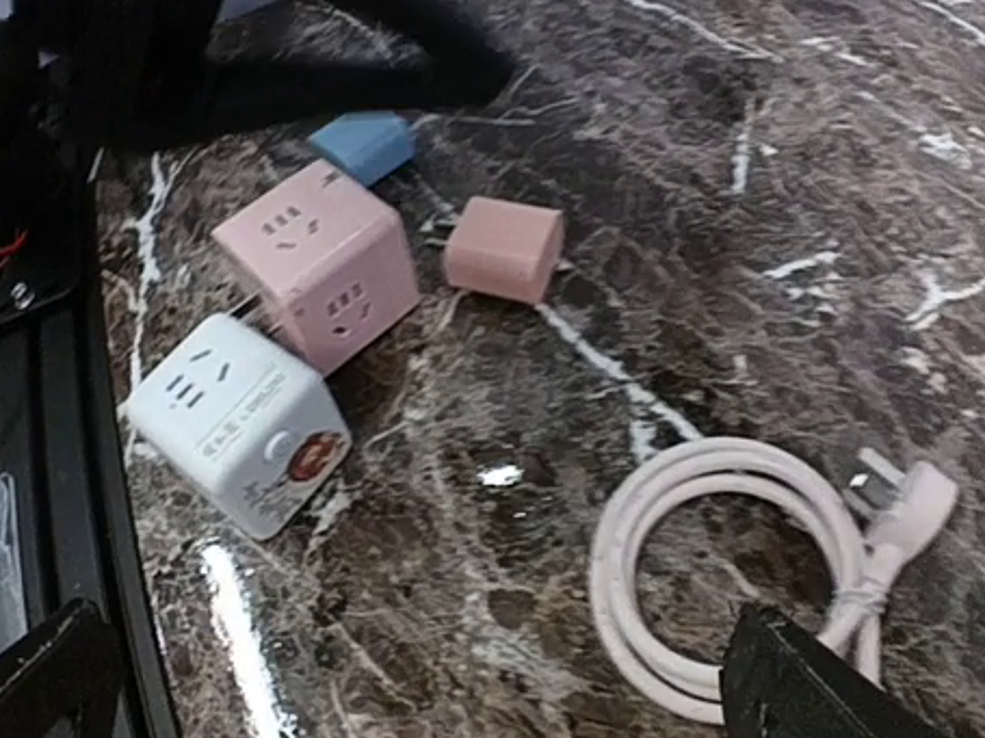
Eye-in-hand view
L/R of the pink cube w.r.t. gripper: Left
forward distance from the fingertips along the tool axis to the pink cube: 0.196m
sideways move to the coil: Right by 0.110m
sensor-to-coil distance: 0.234m
